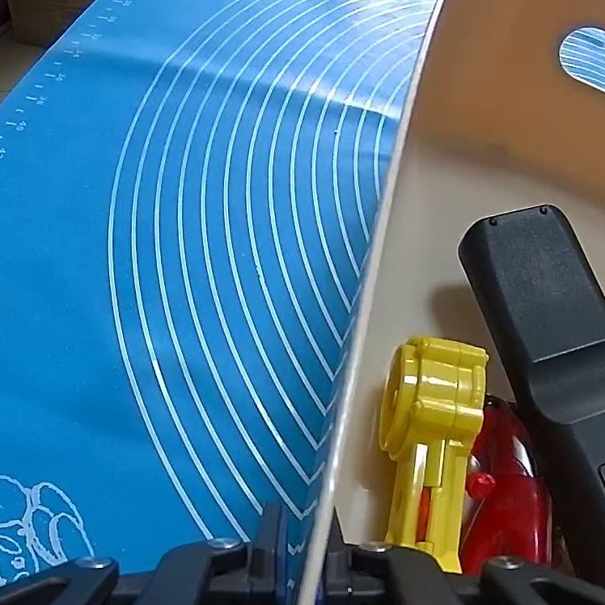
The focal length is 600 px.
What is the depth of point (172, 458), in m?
0.206
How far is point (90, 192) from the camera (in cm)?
24.8
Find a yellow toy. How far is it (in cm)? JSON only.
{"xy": [429, 419], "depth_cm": 17.7}
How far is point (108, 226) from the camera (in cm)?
24.1
